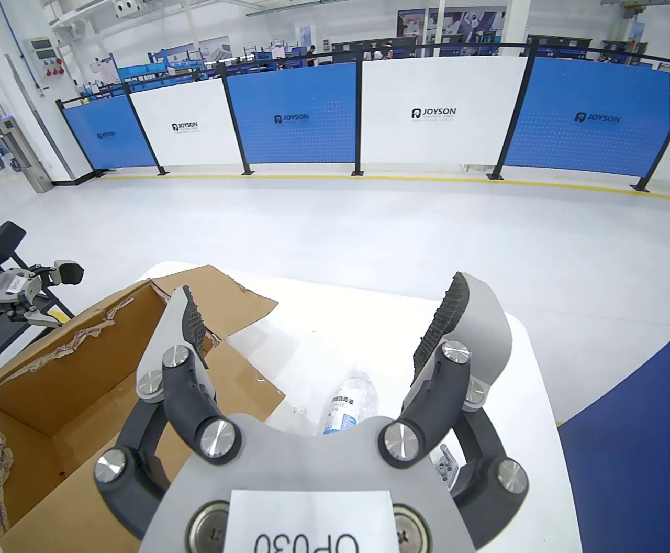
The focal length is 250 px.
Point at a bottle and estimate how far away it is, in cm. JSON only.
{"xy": [354, 402], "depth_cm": 38.8}
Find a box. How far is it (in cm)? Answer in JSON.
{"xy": [68, 396], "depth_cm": 43.4}
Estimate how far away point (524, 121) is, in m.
2.146
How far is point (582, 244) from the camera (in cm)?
168.8
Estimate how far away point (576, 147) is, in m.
2.126
